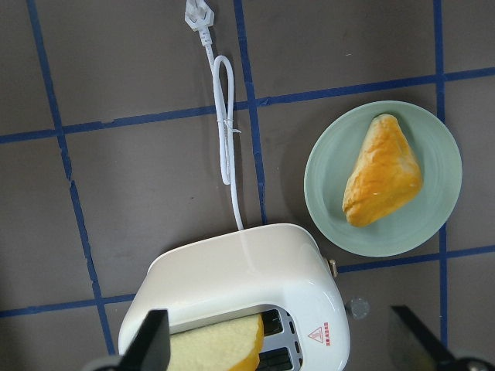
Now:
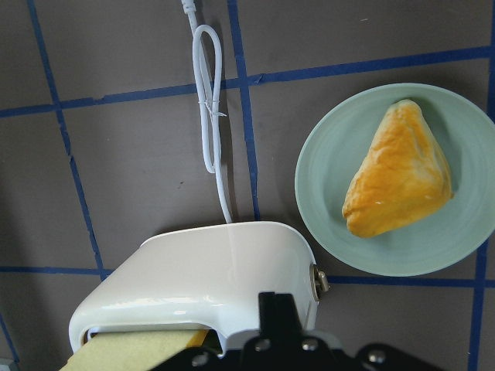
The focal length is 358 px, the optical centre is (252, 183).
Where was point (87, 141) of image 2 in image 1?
[92, 164]
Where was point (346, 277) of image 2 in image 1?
[343, 266]
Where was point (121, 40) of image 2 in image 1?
[136, 68]
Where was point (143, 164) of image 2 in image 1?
[153, 183]
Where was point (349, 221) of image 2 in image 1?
[350, 213]
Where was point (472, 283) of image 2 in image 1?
[437, 256]
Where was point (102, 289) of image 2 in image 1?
[146, 298]
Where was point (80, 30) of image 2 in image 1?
[91, 58]
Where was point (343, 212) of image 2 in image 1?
[344, 206]
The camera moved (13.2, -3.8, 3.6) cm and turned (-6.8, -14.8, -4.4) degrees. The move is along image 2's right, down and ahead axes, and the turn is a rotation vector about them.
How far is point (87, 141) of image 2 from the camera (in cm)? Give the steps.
Match in image 1: (92, 164)
Lens distortion: small
With the camera's turn undone = (92, 164) rotated by (6.8, 14.8, 4.4) degrees = (195, 116)
Disparity in x = 195 - 87 = 108 px
Pixels from centre = 195 - 252 = -57 px
Depth = (focal length * move right - pixels from centre * move ahead) / disparity = (358 * 13.2 - (-57) * 3.6) / 108 = (4725.6 - (-205.2)) / 108 = 4930.8 / 108 = 45.7 cm
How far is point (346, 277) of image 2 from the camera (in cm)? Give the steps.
Match in image 1: (343, 266)
Lens distortion: small
With the camera's turn undone = (343, 266) rotated by (6.8, 14.8, 4.4) degrees = (442, 239)
Disparity in x = 442 - 346 = 96 px
Pixels from centre = 442 - 252 = 190 px
Depth = (focal length * move right - pixels from centre * move ahead) / disparity = (358 * 13.2 - 190 * 3.6) / 96 = (4725.6 - 684) / 96 = 4041.6 / 96 = 42.1 cm
